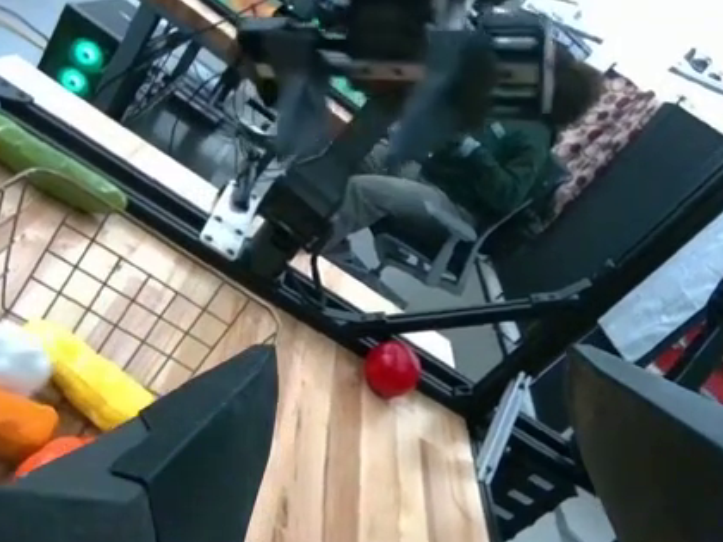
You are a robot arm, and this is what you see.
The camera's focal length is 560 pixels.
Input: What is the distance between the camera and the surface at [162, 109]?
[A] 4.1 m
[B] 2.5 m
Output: B
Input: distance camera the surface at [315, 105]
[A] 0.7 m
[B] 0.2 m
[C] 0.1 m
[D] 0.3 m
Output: D
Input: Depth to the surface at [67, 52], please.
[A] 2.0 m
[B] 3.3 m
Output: A
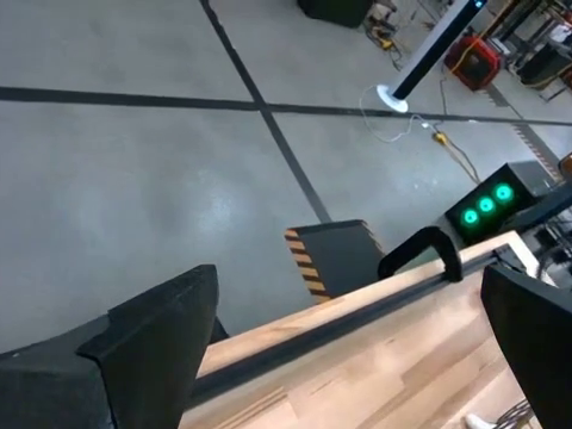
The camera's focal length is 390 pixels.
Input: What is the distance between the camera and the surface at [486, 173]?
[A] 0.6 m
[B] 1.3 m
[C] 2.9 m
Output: C
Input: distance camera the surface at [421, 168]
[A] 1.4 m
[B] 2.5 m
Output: B
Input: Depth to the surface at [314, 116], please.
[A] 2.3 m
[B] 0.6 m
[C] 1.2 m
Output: A
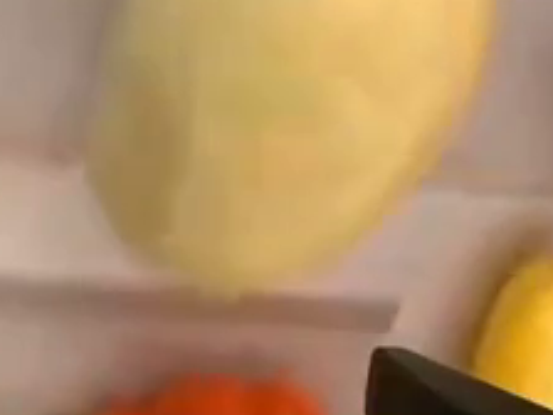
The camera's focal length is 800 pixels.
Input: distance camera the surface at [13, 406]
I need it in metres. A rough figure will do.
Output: 0.2 m
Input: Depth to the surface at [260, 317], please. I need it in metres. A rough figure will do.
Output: 0.2 m
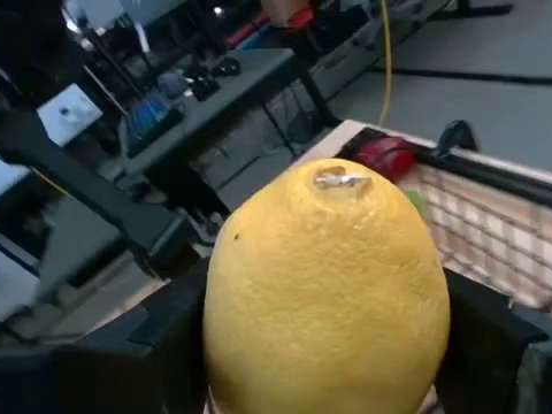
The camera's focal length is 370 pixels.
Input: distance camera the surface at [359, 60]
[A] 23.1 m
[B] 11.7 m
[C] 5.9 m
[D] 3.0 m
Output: D
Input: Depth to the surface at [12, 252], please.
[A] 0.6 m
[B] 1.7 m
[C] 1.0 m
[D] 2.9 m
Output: D
